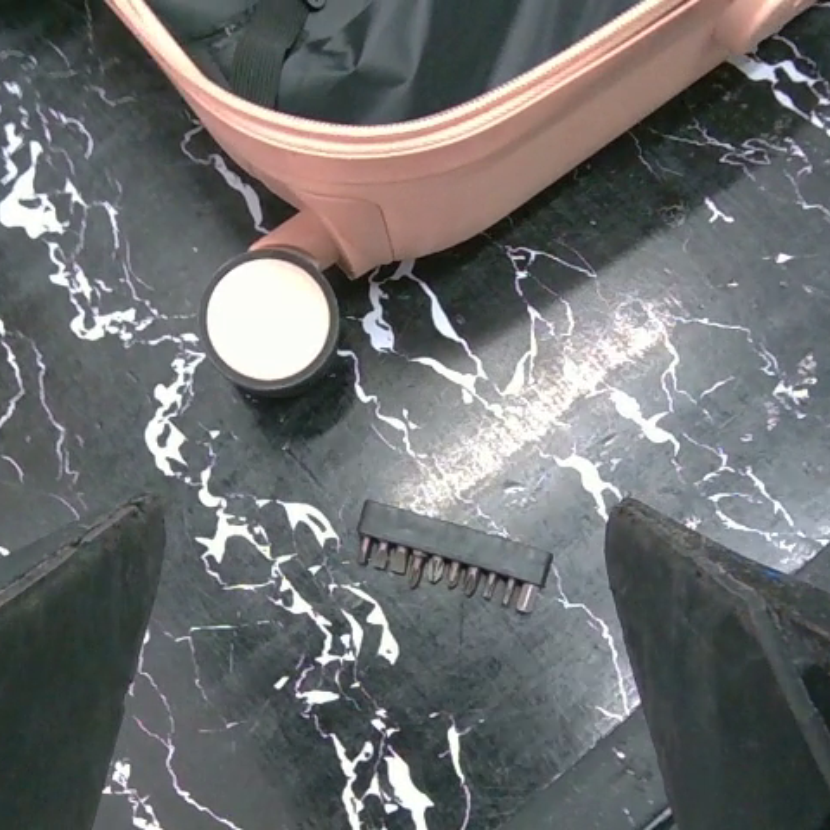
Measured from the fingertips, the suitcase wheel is 15 centimetres away.
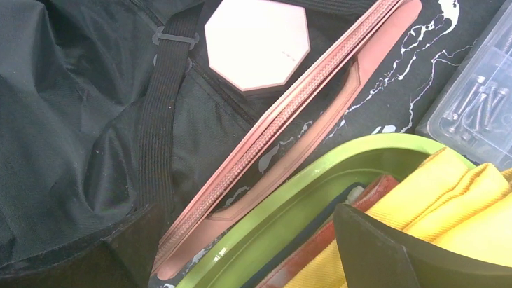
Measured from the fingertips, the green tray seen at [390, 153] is 10 centimetres away.
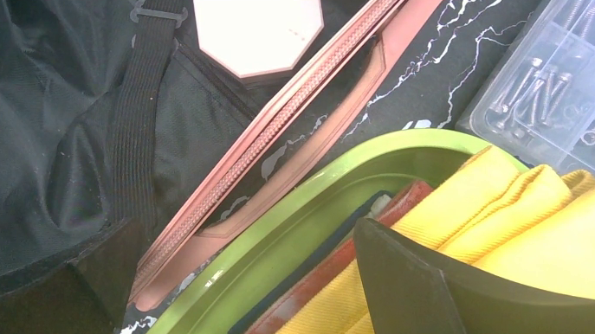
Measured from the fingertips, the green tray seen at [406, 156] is 9 centimetres away.
